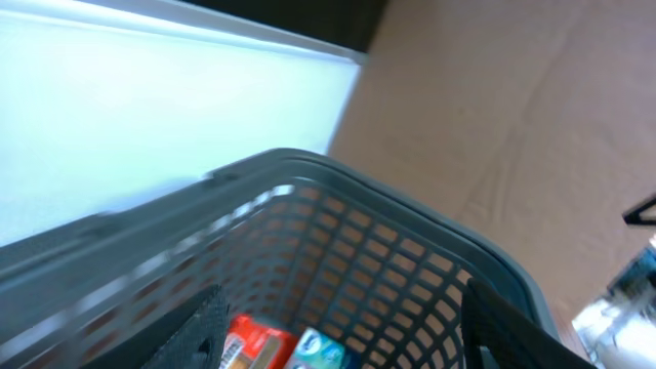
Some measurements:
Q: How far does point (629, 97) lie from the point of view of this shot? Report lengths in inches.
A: 28.0 in
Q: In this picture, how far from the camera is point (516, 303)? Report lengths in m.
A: 0.299 m
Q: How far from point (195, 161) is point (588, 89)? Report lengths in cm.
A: 82.7 cm
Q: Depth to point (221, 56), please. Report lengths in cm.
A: 39.6 cm
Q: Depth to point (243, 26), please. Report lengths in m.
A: 0.407 m
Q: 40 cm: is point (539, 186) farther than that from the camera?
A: Yes
